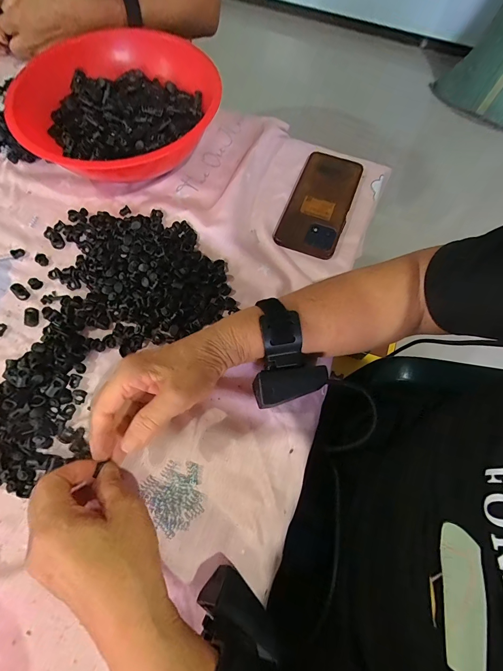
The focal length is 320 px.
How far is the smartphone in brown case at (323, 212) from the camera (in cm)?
41.5
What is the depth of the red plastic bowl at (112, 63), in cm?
41.4
